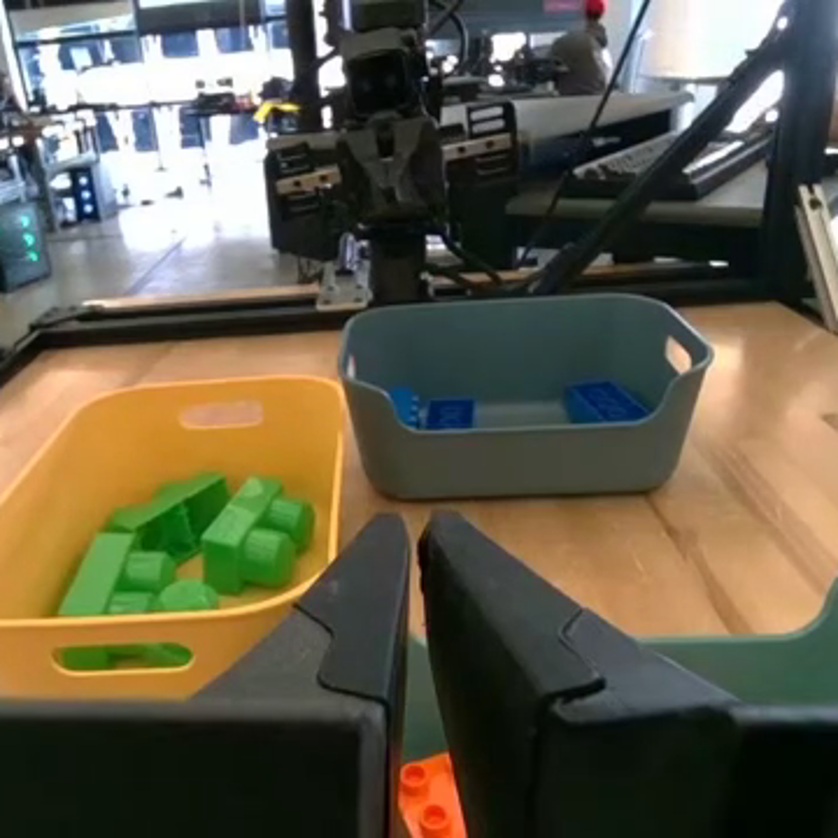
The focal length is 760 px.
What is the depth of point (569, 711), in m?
0.06
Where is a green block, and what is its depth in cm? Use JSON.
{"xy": [87, 597], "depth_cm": 33.2}
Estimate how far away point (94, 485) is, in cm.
39.5
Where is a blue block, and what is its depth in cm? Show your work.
Location: (599, 403)
Endpoints: (566, 402), (636, 402)
Span in pixels = 636 - 566 = 70 px
Real span: about 4.5 cm
Depth = focal length * real span / span in pixels = 760 * 4.5 / 70 = 48.9 cm
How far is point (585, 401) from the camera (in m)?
0.50
